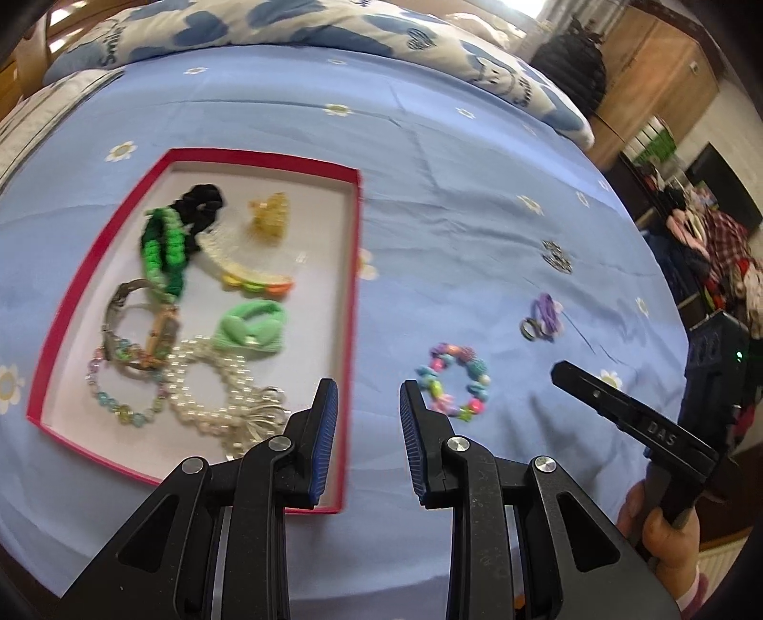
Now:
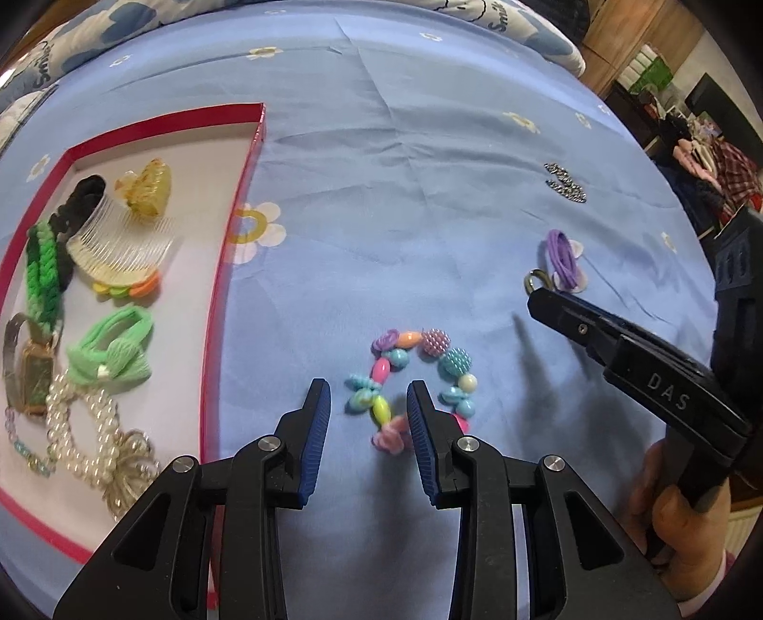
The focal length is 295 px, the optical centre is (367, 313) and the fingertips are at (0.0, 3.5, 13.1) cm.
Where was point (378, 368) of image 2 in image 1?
[435, 364]
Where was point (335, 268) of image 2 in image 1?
[408, 301]
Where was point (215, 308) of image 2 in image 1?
[352, 312]
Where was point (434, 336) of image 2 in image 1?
[467, 350]
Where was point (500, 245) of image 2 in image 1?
[507, 300]
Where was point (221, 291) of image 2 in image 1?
[354, 302]
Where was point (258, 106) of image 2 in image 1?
[354, 171]
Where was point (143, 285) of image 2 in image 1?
[281, 287]
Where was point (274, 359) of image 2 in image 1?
[374, 352]
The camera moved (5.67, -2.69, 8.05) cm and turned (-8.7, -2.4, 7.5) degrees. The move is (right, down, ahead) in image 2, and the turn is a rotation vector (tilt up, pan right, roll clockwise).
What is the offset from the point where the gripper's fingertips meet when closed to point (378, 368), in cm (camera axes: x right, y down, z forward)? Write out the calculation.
Same point in image 1: (435, 364)
Lens distortion: small
With the camera's turn undone = (435, 364) rotated by (8.7, 2.4, -7.5) degrees = (450, 309)
Shift in x = 450 − 378 = 72 px
Pixels from centre = 450 − 367 = 83 px
Depth = (focal length × move right − pixels from centre × move ahead) ÷ shift = (295 × 5.67 − 83 × 8.05) ÷ 72 = (1672.65 − 668.15) ÷ 72 = 1004.5 ÷ 72 = 14.0 cm
Right of the camera = (x − centre x) × depth ÷ focal length = (378 − 367) × 14.0 ÷ 295 = 0.5 cm
Down from the camera = (y − centre y) × depth ÷ focal length = (368 − 313) × 14.0 ÷ 295 = 2.6 cm
From the fingertips = (right, down, depth) − fingertips = (0.5, 2.6, 14.0) − (0.0, 3.5, 13.1) = (0.5, -0.9, 0.9) cm
Would closing now pinch that exact spot? maybe
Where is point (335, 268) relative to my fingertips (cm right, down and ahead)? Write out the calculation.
Same point in image 1: (408, 301)
Lens distortion: small
With the camera's turn undone = (408, 301) rotated by (8.7, 2.4, -7.5) degrees = (417, 249)
Shift in x = 417 − 335 = 82 px
Pixels from centre = 417 − 367 = 50 px
Depth = (focal length × move right − pixels from centre × move ahead) ÷ shift = (295 × 5.67 − 50 × 8.05) ÷ 82 = (1672.65 − 402.5) ÷ 82 = 1270.15 ÷ 82 = 15.5 cm
Right of the camera = (x − centre x) × depth ÷ focal length = (335 − 367) × 15.5 ÷ 295 = -1.7 cm
Down from the camera = (y − centre y) × depth ÷ focal length = (268 − 313) × 15.5 ÷ 295 = -2.4 cm
From the fingertips = (right, down, depth) − fingertips = (-1.7, -2.4, 15.5) − (0.0, 3.5, 13.1) = (-1.7, -5.9, 2.4) cm
Would closing now pinch that exact spot? no
